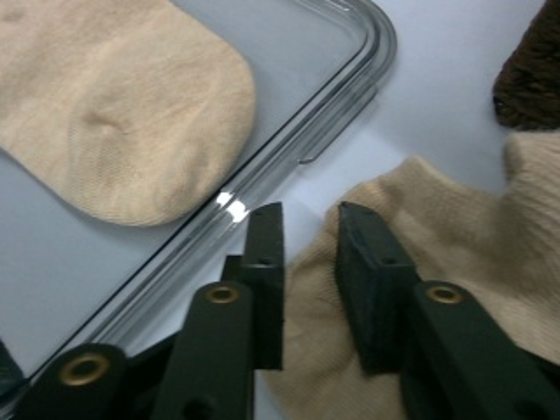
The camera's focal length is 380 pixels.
Query: What's the 3D distance the spot at pixel (300, 119) to the spot at pixel (515, 72)? Round it.
Result: 7 cm.
Query: Range to the spot at pixel (167, 251)? Round it.
Result: 11 cm.
Query: From this vantage point, how far off is the spot at pixel (300, 119)? Round it.
Result: 13 cm.
Query: Range to the spot at pixel (515, 72)? Round it.
Result: 12 cm.
Query: does the camera sit more than 26 cm from the spot at pixel (279, 186)
Answer yes or no.
Result: No.
